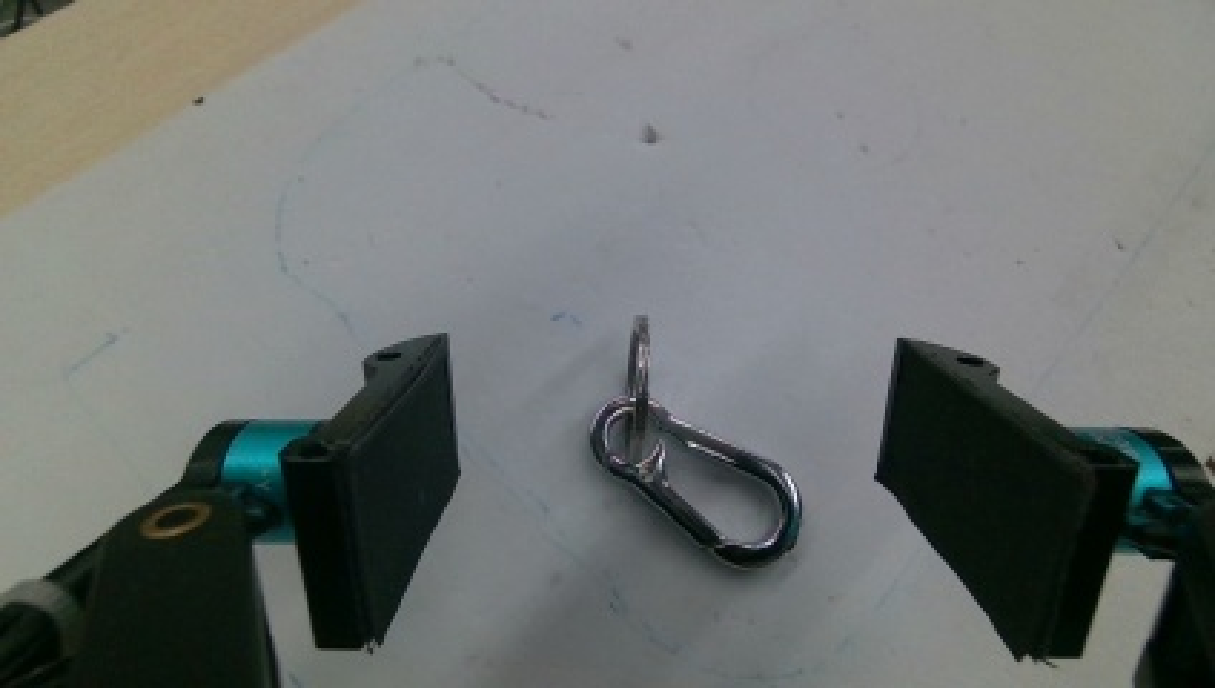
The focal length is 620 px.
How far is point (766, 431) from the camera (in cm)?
14.3
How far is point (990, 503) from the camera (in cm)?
7.7
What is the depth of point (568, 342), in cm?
14.9
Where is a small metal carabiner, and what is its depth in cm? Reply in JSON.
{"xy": [634, 465], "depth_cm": 13.4}
